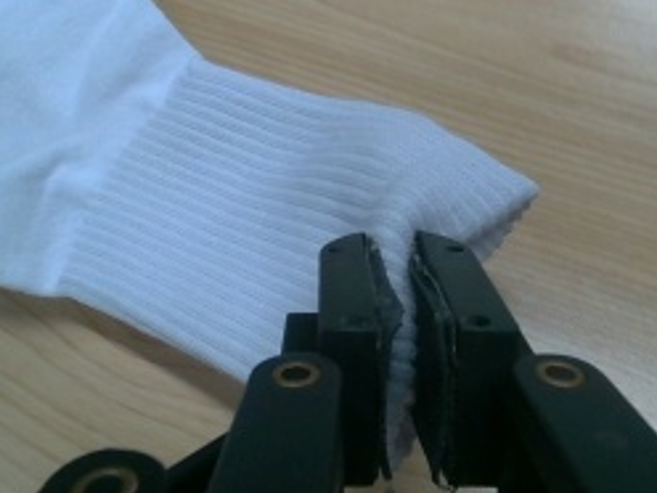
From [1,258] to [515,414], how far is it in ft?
0.46

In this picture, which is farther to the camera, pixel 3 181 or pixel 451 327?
pixel 3 181

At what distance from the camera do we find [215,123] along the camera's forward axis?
6.40 inches

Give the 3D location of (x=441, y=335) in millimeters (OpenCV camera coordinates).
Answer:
(16, 12, 80)

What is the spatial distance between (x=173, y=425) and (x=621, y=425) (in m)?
0.11

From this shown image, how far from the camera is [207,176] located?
0.15m

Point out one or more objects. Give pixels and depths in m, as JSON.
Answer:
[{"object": "ribbed cuff", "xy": [218, 250], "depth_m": 0.134}]

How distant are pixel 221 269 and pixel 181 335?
0.055ft

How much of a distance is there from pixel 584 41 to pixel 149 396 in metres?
0.17

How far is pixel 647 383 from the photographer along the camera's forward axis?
0.13 metres

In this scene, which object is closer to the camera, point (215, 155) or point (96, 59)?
point (215, 155)

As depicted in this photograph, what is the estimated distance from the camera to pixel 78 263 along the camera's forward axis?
14.8cm

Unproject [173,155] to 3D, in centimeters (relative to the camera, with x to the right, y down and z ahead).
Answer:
(-4.3, -2.6, 16.2)

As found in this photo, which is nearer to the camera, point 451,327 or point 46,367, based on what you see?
point 451,327

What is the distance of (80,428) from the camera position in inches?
5.86

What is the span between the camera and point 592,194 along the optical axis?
0.513 feet

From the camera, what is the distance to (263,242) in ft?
0.42

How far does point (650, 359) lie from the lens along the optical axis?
13.6 cm
